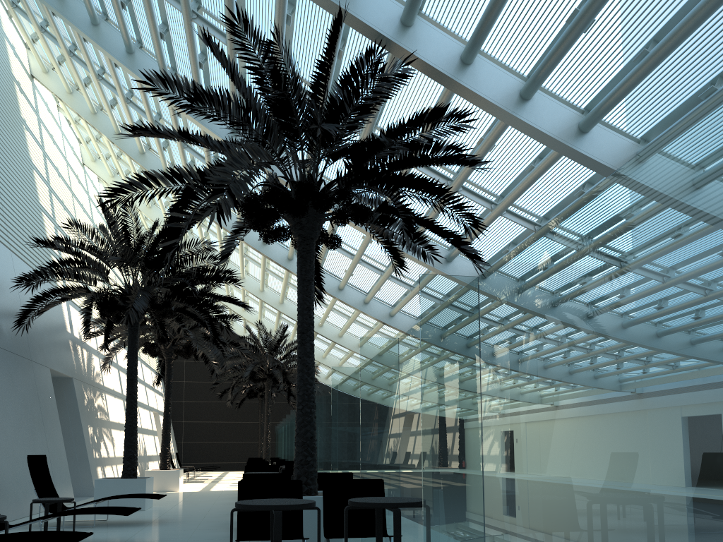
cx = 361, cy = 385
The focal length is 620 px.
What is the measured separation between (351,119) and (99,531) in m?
6.89

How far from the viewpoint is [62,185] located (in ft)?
67.4

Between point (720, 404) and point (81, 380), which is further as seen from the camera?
point (81, 380)

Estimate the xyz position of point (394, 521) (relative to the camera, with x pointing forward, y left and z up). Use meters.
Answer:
(5.02, -0.27, -1.11)

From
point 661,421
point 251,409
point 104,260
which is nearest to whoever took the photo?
point 661,421

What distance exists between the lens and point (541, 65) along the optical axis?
7970 millimetres

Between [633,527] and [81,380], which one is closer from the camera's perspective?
[633,527]

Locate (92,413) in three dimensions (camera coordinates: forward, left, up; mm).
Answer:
(18129, 7912, -816)

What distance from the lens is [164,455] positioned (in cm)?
1875

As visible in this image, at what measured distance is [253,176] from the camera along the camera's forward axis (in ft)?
22.1

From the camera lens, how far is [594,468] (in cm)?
336

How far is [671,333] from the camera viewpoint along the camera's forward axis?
2.76 metres

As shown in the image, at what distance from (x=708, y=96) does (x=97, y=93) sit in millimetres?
17584

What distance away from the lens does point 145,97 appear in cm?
1559

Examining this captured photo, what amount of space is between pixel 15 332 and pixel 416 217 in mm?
9280

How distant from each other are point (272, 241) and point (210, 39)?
103 inches

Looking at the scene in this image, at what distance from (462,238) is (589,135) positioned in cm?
231

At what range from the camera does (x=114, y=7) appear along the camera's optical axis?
40.8ft

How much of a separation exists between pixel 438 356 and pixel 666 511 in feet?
8.18

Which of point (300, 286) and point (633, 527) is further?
point (300, 286)

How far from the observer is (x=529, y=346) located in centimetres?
417

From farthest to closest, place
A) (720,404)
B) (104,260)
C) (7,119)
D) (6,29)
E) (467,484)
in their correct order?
(6,29) > (7,119) > (104,260) > (467,484) > (720,404)

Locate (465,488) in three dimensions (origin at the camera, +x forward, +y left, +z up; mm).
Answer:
(4936, -835, -828)
